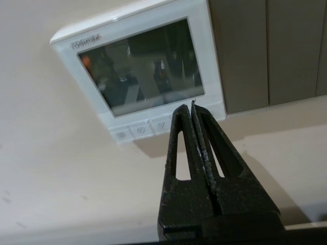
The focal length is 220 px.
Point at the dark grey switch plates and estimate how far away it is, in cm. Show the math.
Position in the image: (293, 51)
Endpoints: (268, 52), (320, 52)
Apparent size = 320 - 268 = 52 px
True size ≈ 2.9 cm
Depth = focal length × true size / apparent size = 220 × 2.9 / 52 = 12.3 cm
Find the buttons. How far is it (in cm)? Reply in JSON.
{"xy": [141, 130], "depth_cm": 15.8}
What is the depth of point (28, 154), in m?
0.20
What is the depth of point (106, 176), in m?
0.23
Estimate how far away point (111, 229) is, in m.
0.31
